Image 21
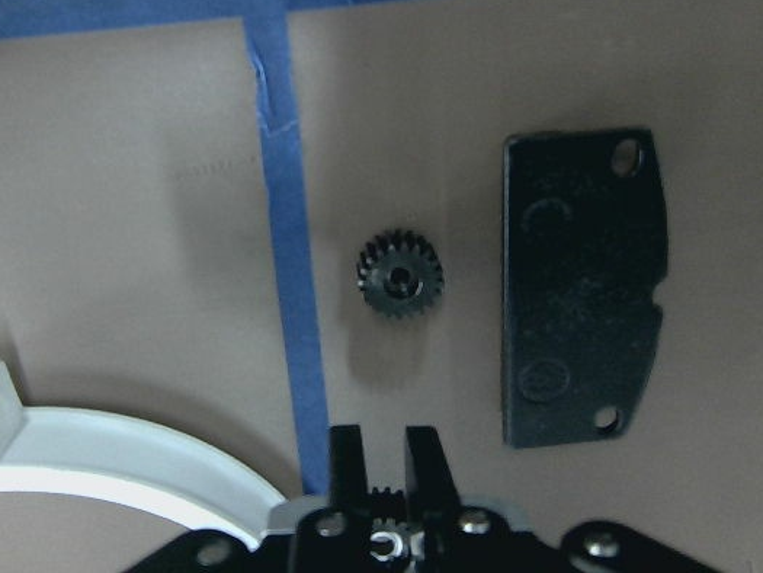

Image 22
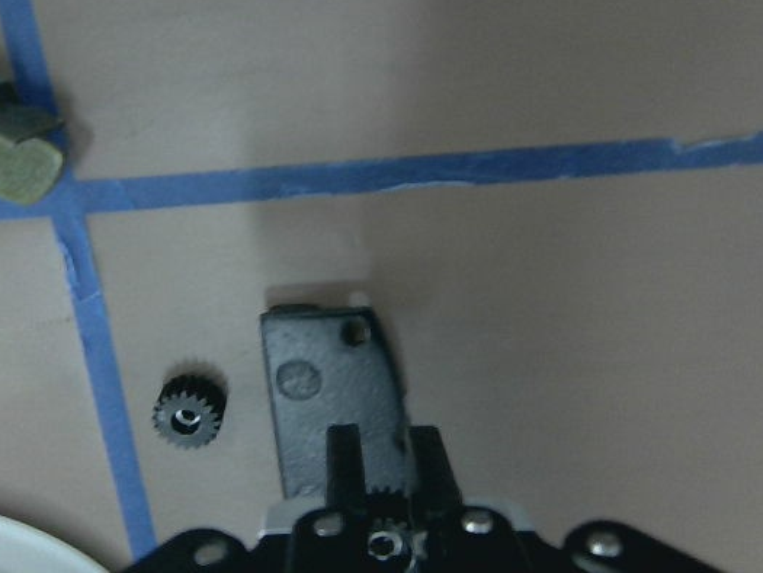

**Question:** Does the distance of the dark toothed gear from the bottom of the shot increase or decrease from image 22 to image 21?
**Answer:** increase

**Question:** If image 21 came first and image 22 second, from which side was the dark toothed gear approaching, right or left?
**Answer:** right

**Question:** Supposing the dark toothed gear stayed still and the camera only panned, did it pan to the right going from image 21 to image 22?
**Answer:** yes

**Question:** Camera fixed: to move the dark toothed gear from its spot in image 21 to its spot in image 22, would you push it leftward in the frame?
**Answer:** yes

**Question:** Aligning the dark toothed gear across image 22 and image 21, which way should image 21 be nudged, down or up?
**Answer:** down

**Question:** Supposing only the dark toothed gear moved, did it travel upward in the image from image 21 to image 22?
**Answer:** no

